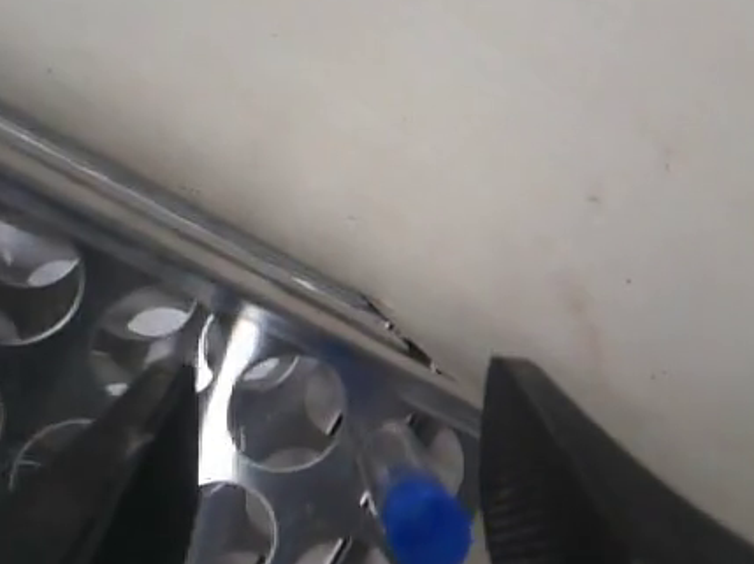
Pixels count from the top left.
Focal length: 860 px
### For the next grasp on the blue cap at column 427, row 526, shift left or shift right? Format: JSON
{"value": "right"}

